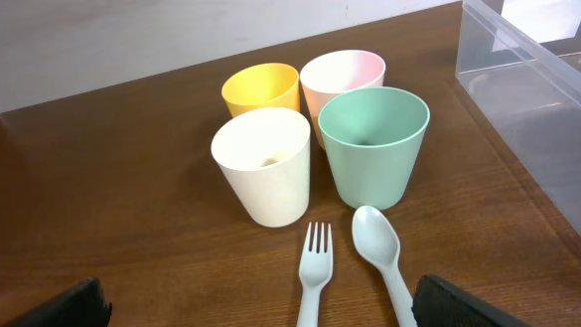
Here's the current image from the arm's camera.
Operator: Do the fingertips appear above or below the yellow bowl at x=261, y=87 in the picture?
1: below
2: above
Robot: 1
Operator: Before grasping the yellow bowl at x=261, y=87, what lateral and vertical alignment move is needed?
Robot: left by 4 mm and up by 8 mm
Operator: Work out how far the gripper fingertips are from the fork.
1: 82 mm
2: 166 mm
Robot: 2
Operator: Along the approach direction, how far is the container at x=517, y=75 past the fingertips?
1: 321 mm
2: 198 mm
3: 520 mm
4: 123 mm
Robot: 2
